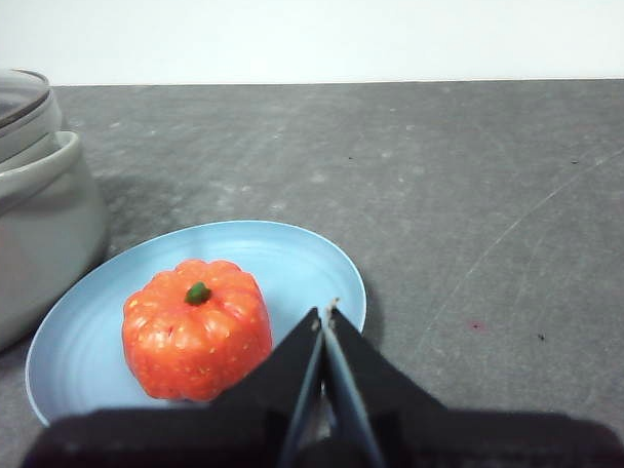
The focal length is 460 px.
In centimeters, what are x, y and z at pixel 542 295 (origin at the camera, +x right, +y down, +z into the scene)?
(15.2, 4.0, 30.2)

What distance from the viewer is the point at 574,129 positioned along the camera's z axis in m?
0.510

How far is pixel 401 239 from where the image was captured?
0.371 metres

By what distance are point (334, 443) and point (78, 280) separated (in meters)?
0.296

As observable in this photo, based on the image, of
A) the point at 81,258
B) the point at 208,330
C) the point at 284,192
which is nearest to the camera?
the point at 208,330

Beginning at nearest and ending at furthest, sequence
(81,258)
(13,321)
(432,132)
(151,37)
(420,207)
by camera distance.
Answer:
(13,321), (81,258), (420,207), (432,132), (151,37)

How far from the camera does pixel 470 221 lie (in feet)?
1.256

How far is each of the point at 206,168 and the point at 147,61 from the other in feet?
1.420

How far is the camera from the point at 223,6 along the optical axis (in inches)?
29.44

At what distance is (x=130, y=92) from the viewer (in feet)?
2.697

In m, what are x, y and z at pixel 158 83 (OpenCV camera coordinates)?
(-0.281, -0.276, 0.858)

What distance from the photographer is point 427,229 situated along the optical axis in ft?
1.245

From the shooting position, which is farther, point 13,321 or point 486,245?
point 486,245

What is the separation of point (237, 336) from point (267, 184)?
26.4 centimetres

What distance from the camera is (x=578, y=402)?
23.7 centimetres

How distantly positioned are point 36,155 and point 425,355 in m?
0.262

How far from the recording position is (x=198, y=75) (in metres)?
0.828

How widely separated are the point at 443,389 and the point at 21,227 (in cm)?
25.8

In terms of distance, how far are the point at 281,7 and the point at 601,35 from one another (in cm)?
46.5

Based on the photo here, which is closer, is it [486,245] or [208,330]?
[208,330]

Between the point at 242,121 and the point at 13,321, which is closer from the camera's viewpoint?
the point at 13,321

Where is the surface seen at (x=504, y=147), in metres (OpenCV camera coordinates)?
(0.206, -0.093, 0.492)

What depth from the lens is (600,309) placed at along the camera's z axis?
28.7 cm
